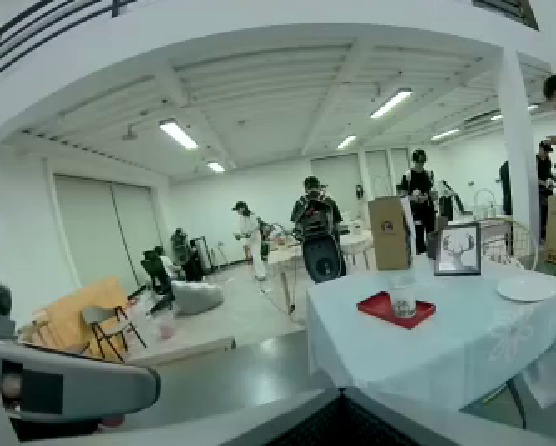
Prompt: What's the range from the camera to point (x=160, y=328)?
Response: approximately 343 cm

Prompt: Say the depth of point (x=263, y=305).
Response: approximately 352 cm

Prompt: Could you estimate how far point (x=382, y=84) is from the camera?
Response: approximately 341 cm

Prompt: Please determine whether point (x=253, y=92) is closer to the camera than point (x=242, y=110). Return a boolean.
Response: true

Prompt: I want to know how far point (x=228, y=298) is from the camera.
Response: approximately 434 cm

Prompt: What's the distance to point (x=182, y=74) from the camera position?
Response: approximately 256 cm

